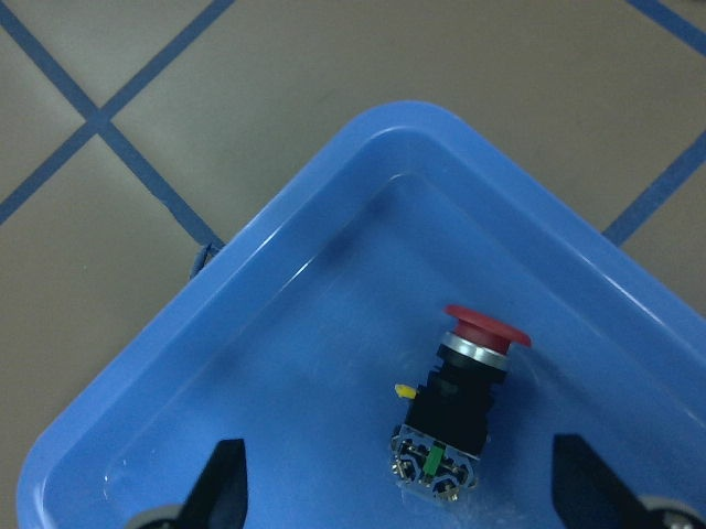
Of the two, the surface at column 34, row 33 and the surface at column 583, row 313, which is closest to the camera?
The surface at column 583, row 313 is the nearer one.
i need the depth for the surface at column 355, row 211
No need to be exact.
Around 234 millimetres.
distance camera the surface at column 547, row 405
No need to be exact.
Close to 209 millimetres.
